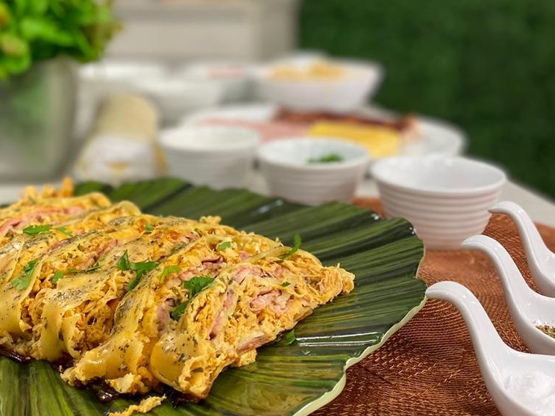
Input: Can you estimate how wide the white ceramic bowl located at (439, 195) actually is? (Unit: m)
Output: 0.091m
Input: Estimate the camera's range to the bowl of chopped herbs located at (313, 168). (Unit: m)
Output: 0.908m
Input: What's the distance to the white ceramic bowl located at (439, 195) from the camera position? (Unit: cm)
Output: 82.0cm
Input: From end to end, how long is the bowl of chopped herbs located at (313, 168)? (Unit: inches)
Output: 3.5in
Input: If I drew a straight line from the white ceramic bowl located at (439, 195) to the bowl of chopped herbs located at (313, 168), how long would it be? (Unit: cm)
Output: 12.5cm
